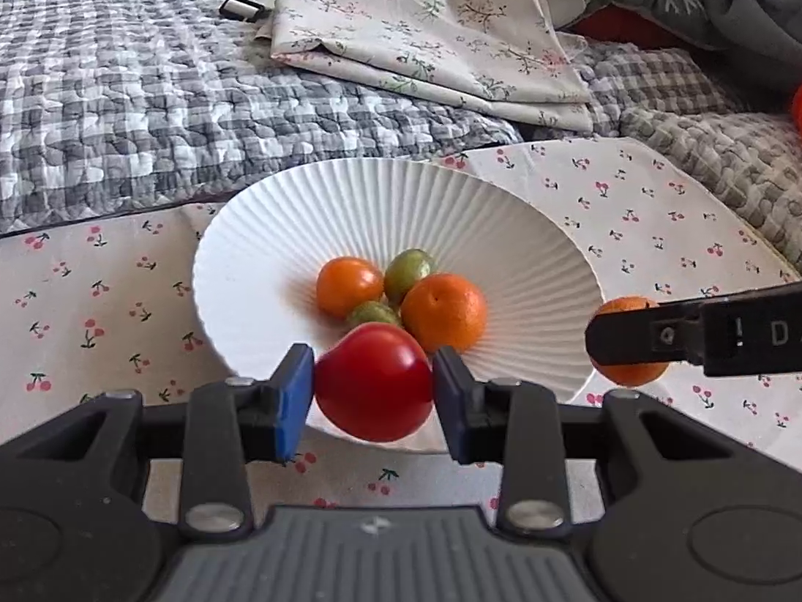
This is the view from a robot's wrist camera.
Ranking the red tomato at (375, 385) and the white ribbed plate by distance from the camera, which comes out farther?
The white ribbed plate.
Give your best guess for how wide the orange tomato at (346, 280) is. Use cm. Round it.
Approx. 4 cm.
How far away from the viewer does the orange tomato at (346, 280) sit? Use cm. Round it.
Approx. 28 cm.
